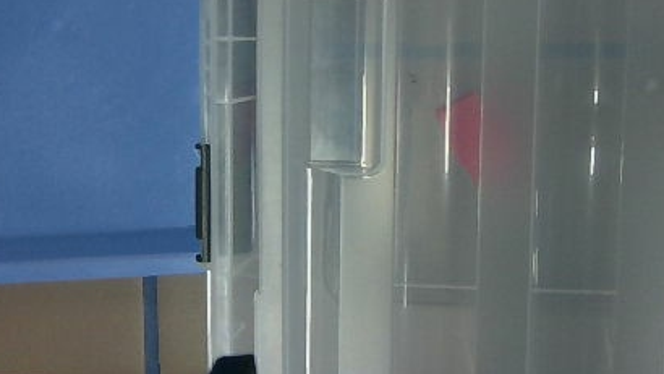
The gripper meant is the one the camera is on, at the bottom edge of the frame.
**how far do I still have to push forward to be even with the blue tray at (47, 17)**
About 34.5 cm.

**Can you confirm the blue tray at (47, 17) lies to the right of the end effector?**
Nope.

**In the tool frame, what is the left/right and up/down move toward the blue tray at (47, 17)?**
26.4 cm to the left / 7.3 cm up.

